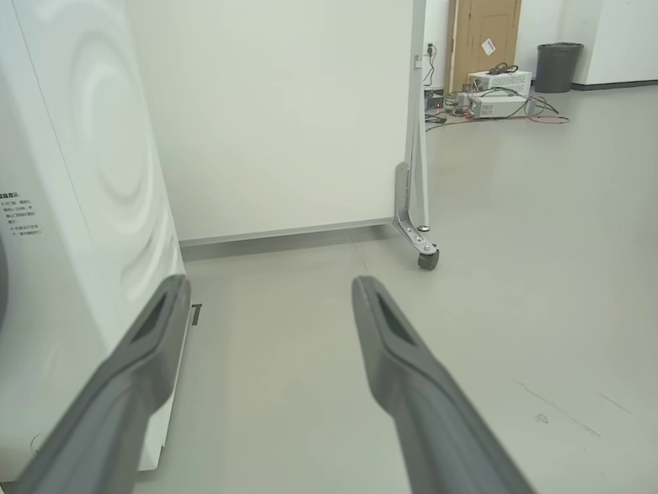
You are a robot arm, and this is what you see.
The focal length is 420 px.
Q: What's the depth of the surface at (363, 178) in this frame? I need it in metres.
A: roughly 1.102 metres
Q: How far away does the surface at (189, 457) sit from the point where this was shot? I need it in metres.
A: roughly 0.591 metres
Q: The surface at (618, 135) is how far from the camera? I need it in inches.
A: roughly 78.7 inches
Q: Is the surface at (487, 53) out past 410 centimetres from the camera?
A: no
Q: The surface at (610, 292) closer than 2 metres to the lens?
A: yes
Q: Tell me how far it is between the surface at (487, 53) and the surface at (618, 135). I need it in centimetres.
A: roughly 118.5 centimetres
